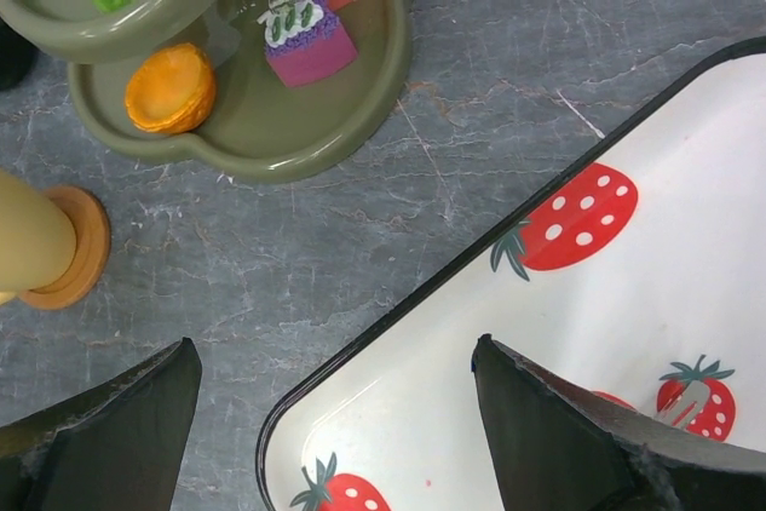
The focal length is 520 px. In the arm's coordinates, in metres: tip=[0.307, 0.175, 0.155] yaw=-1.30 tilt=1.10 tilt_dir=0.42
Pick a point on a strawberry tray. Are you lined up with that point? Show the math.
Strawberry tray: at (662, 279)
Going straight down, the gripper lands at: (414, 371)
Offset right in the picture: about 0.123 m
Offset up in the picture: about 0.043 m
Picture right, in the arm's axes = (cos(yaw), sin(yaw)) = (cos(-1.30), sin(-1.30)) = (0.267, -0.964)
Picture up, in the arm's axes = (-sin(yaw), cos(yaw)) = (0.964, 0.267)
Move = offset right * picture right + offset up * picture up = 0.123 * (0.267, -0.964) + 0.043 * (0.964, 0.267) = (0.074, -0.107) m
Goal = tip + move = (0.307, 0.175) + (0.074, -0.107) = (0.381, 0.068) m
Length of the move = sqrt(0.074^2 + (-0.107)^2) = 0.130 m
Lined up (within 0.02 m)? 0.130 >= 0.02, so no
